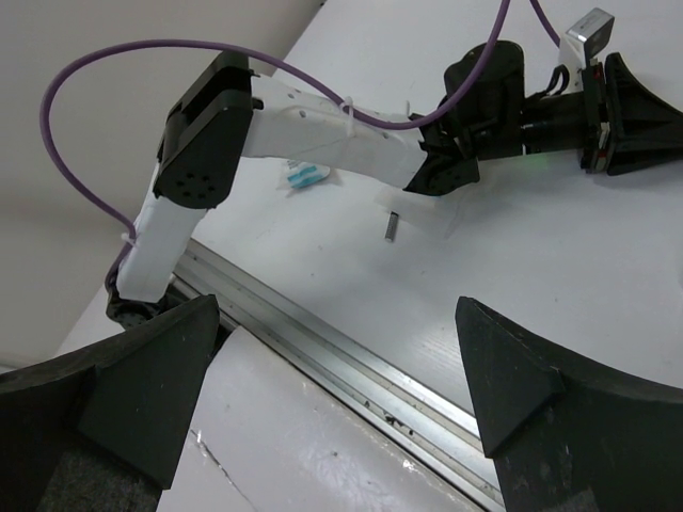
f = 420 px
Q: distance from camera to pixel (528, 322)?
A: 40.9 cm
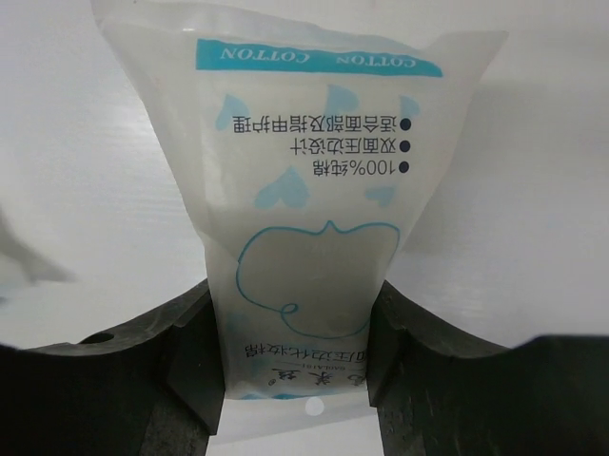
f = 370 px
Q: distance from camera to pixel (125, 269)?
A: 26.9 cm
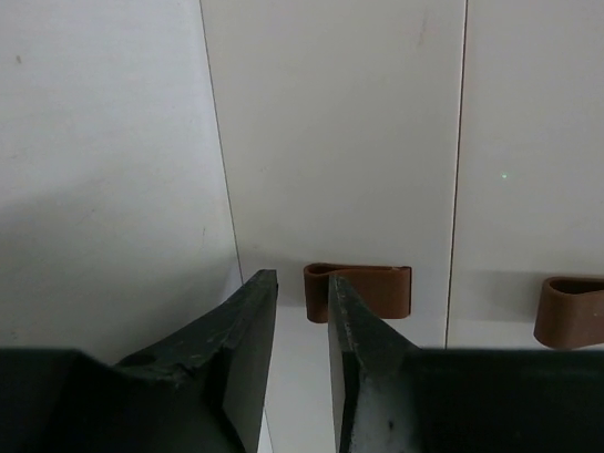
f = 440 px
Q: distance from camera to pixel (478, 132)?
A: 12.3 cm
